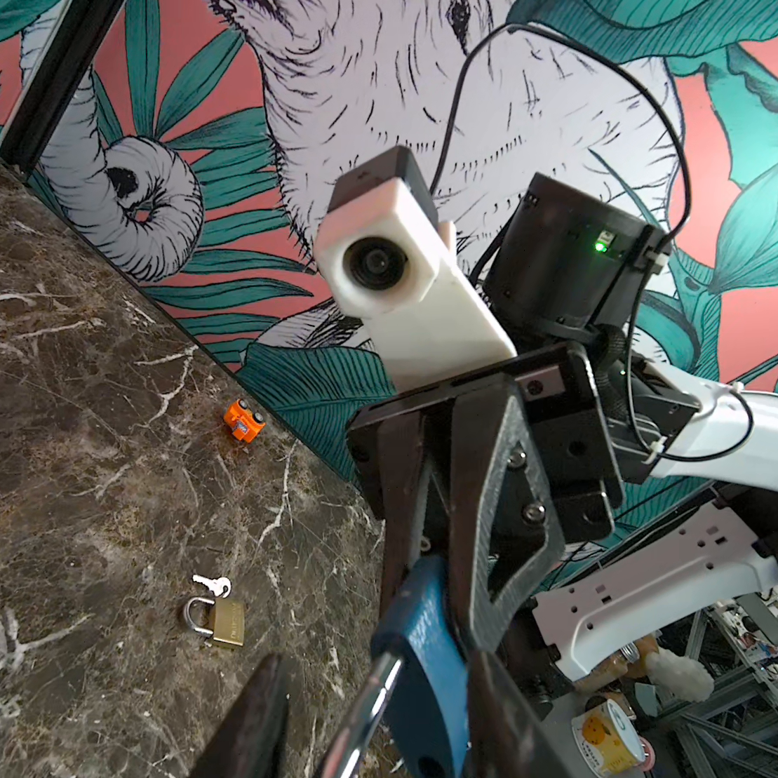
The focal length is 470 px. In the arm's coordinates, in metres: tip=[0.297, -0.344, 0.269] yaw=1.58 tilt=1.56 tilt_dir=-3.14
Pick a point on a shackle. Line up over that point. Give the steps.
Shackle: at (353, 734)
Where the gripper would land: (369, 679)
Error right in the picture: about -0.002 m
Error up in the picture: about -0.010 m
Picture right, in the arm's axes = (cos(yaw), sin(yaw)) = (cos(1.58), sin(1.58)) = (-0.009, 1.000)
Picture up, in the arm's axes = (-sin(yaw), cos(yaw)) = (-1.000, -0.009)
Move = error right * picture right + error up * picture up = -0.002 * (-0.009, 1.000) + (-0.010) * (-1.000, -0.009) = (0.010, -0.002) m
New position = tip + move = (0.297, -0.344) + (0.010, -0.002) = (0.307, -0.346) m
Distance to move = sqrt(0.010^2 + (-0.002)^2) = 0.010 m
Lined up to begin with (within 0.02 m)? 0.010 < 0.02, so yes
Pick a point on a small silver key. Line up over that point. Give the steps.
Small silver key: at (213, 584)
Where the gripper would land: (369, 679)
Error right in the picture: about 0.044 m (measured in the arm's xy plane; from this camera angle, the point appears left of the landing spot)
Error up in the picture: about 0.232 m
Picture right, in the arm's axes = (cos(yaw), sin(yaw)) = (cos(1.58), sin(1.58)) = (-0.009, 1.000)
Picture up, in the arm's axes = (-sin(yaw), cos(yaw)) = (-1.000, -0.009)
Move = error right * picture right + error up * picture up = 0.044 * (-0.009, 1.000) + 0.232 * (-1.000, -0.009) = (-0.232, 0.042) m
New position = tip + move = (0.297, -0.344) + (-0.232, 0.042) = (0.065, -0.302) m
Distance to move = sqrt((-0.232)^2 + 0.042^2) = 0.236 m
Lined up to begin with (within 0.02 m)? 0.236 >= 0.02, so no
